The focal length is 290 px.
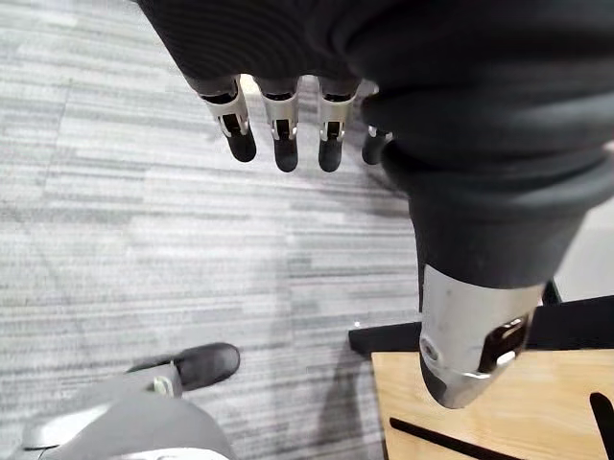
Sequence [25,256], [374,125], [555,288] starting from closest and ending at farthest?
1. [374,125]
2. [25,256]
3. [555,288]

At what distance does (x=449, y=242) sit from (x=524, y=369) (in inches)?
12.02

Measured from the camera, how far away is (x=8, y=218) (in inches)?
20.75

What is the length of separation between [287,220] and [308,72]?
62.0cm

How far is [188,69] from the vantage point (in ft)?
0.289

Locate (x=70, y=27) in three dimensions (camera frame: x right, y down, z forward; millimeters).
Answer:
(-608, -526, 711)

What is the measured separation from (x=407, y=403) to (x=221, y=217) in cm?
51.1

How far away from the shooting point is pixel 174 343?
20.99 inches

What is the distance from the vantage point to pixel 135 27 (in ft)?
2.539

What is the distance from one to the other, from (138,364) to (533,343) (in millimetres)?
576

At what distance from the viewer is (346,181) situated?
812 mm

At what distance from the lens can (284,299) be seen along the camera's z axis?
0.628 metres

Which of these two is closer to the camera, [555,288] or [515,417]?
[515,417]

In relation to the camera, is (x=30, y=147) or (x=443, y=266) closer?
(x=443, y=266)

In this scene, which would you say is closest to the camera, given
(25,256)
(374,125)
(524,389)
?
(374,125)

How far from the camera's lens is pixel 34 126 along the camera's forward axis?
599 millimetres

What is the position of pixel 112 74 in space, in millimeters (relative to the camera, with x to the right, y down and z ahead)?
(-488, -397, 700)

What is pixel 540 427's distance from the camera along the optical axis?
0.898 ft

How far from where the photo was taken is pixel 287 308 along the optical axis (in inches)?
24.52

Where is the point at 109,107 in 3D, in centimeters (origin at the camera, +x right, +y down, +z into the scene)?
(-47.0, -30.0, 66.6)

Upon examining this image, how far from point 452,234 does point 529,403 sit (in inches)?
12.76

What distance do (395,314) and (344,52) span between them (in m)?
0.706
